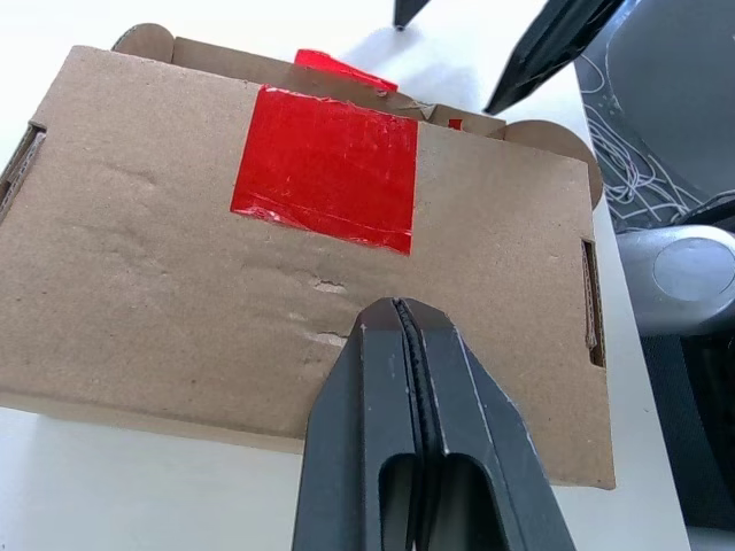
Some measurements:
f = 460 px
Check whether the point at (301,246) lies at a greater depth than the point at (409,361).
a. No
b. Yes
b
How far off is the point at (330,359) from whoever took this picture?
a. 0.10 m
b. 0.04 m
c. 0.07 m
a
For this image, determine the depth of the point at (120,134).
a. 0.05 m
b. 0.51 m
c. 0.11 m
d. 0.24 m
c
Could you estimate how far the point at (207,389) is from the camera?
a. 0.05 m
b. 0.17 m
c. 0.09 m
c
Check which of the point at (121,318) and the point at (634,333) is farther from the camera.
a. the point at (121,318)
b. the point at (634,333)
b
How far are the point at (120,134) and the point at (301,246) from each other?
a. 0.09 m
b. 0.03 m
c. 0.05 m
d. 0.02 m
c
